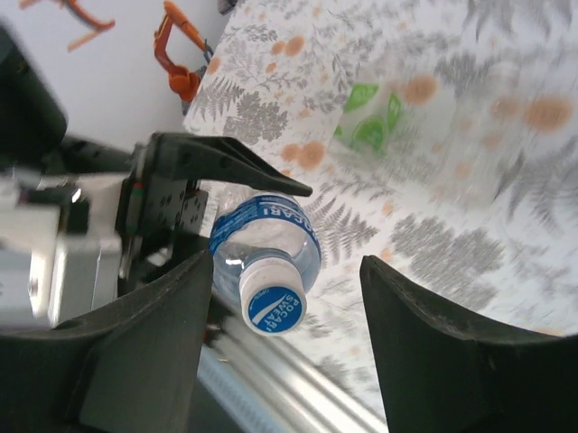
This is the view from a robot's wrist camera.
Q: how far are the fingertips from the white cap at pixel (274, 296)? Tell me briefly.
1.8 cm in a straight line.
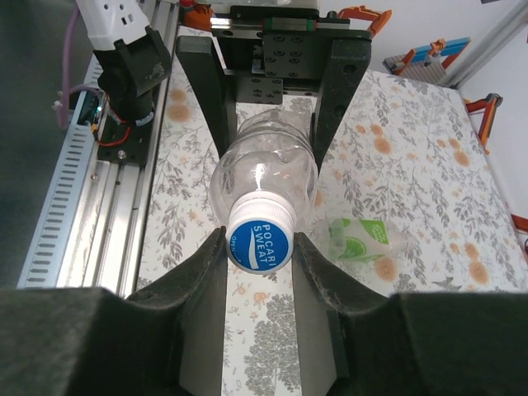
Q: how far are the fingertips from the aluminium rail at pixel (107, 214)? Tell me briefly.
37.2 cm in a straight line.
